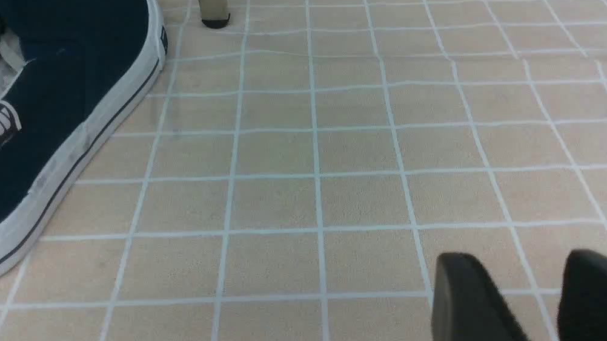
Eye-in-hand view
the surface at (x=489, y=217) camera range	30.2 centimetres
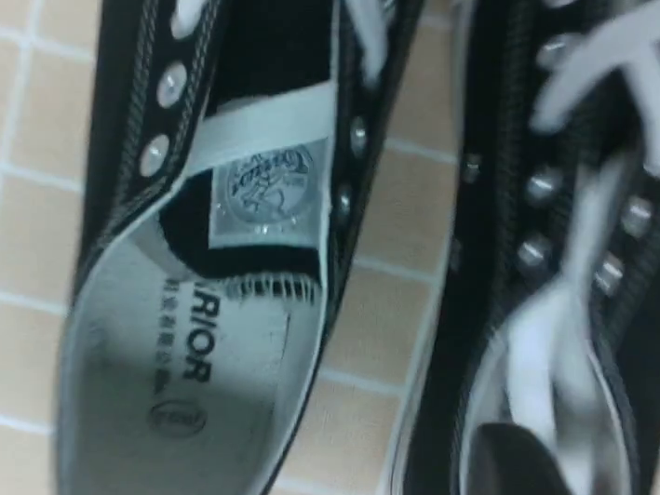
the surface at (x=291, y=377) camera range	23.3 centimetres
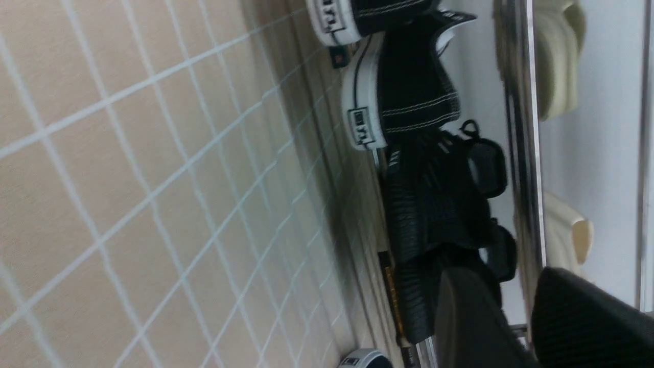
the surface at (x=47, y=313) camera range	16.6 centimetres
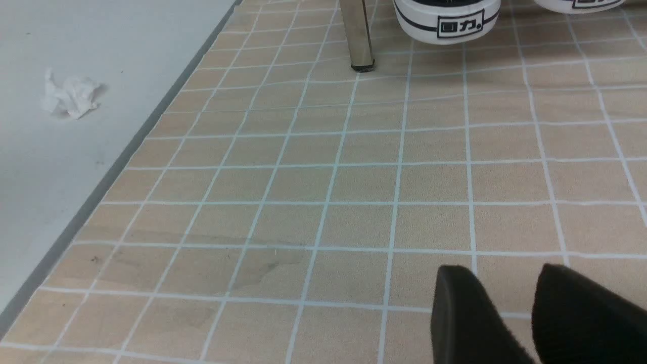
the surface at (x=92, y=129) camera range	45.7 centimetres
